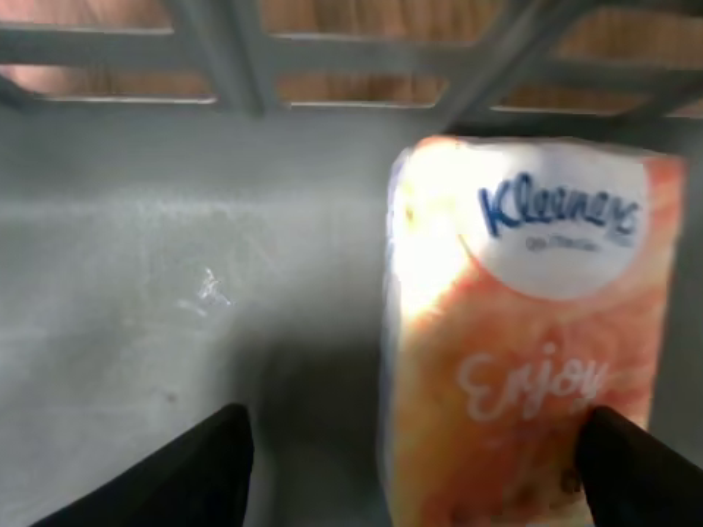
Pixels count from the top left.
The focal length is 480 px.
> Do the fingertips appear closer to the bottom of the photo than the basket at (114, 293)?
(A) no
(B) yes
B
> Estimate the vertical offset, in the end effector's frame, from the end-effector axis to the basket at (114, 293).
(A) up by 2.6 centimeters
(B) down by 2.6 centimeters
A
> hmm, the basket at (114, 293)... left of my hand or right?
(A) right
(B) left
B
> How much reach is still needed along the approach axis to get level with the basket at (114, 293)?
1.1 centimeters.
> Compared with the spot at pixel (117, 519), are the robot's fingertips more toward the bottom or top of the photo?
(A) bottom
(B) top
B
